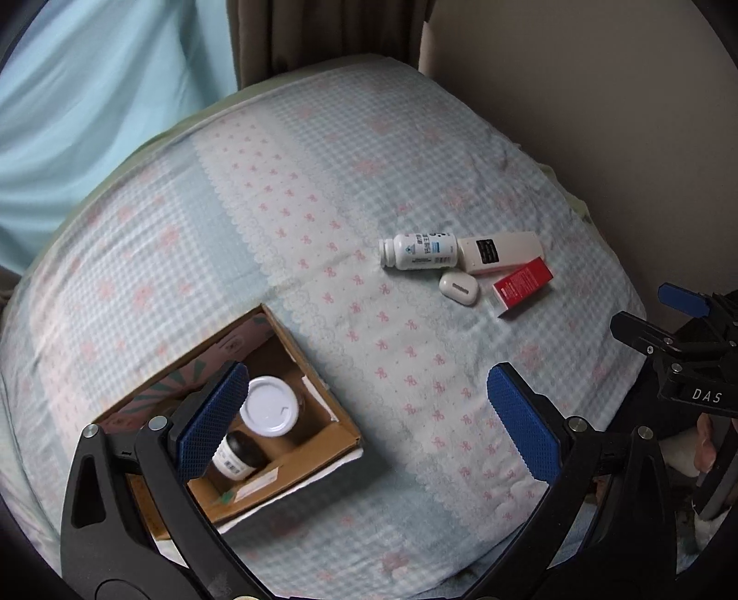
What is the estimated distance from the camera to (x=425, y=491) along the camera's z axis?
287mm

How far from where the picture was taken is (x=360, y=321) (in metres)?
0.373

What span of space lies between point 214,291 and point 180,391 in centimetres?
15.3

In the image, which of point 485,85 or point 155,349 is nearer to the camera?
point 155,349

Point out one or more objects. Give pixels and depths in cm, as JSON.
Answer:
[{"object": "pill bottle", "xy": [418, 250], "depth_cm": 36.5}]

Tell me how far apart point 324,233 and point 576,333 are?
1.431 feet

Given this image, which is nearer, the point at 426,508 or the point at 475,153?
the point at 426,508

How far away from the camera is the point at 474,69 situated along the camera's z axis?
1.918 ft

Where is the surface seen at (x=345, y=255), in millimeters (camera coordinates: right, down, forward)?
(-32, -41, 403)

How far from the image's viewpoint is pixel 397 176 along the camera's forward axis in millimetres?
452

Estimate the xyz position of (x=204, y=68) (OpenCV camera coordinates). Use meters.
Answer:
(-0.477, -0.628, 0.535)

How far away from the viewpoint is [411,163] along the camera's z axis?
465 millimetres

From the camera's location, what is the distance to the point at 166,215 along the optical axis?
1.322ft

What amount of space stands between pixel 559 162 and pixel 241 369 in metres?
0.800

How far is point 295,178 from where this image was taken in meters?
0.438

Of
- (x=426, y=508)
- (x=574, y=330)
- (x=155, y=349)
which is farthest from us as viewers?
(x=574, y=330)

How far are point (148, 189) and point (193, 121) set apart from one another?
19.9cm

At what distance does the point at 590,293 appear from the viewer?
39.6 centimetres
